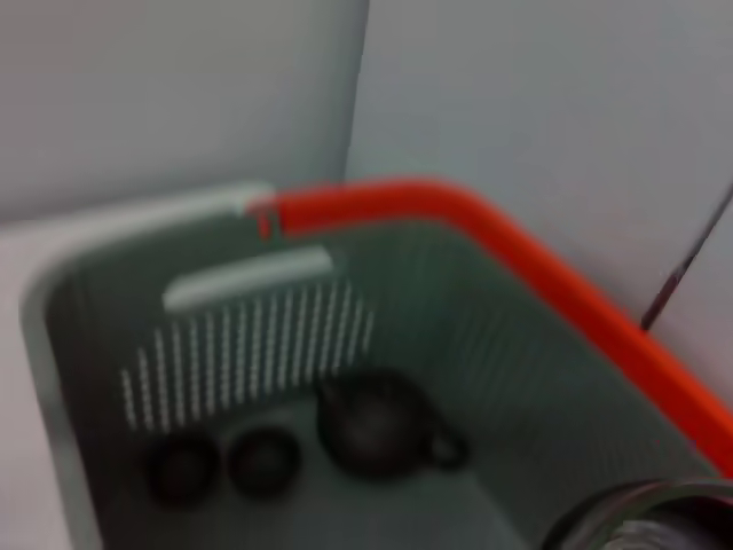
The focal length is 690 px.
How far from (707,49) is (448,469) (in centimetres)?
30.8

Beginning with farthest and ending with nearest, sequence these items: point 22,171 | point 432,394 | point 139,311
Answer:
point 22,171 > point 432,394 > point 139,311

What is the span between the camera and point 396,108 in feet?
2.119

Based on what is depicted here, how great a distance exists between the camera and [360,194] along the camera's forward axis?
1.359 feet

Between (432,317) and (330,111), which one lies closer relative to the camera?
(432,317)

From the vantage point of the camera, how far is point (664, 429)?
0.346 m

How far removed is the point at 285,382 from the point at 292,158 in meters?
0.340

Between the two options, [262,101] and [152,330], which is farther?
[262,101]

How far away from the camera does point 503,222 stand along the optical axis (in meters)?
0.412

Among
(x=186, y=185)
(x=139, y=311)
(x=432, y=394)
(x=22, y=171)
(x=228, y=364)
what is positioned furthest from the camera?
(x=186, y=185)

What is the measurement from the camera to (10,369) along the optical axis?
51.3cm

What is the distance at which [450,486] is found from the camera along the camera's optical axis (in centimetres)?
48.6

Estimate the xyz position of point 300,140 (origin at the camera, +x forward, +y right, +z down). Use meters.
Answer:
(0.745, -0.080, -0.147)

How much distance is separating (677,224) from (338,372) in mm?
246

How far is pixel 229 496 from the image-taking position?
45.5cm

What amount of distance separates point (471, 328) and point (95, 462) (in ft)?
0.801

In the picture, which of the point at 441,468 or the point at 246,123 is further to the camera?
the point at 246,123

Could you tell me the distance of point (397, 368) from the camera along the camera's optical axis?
516mm

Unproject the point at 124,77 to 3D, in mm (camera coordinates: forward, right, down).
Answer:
(606, -217, -173)

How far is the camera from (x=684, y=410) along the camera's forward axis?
1.113 ft

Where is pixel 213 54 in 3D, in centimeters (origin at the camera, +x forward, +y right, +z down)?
(63.2, -14.6, -20.1)

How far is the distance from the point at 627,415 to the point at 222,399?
0.832ft

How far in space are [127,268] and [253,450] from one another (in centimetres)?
18.0
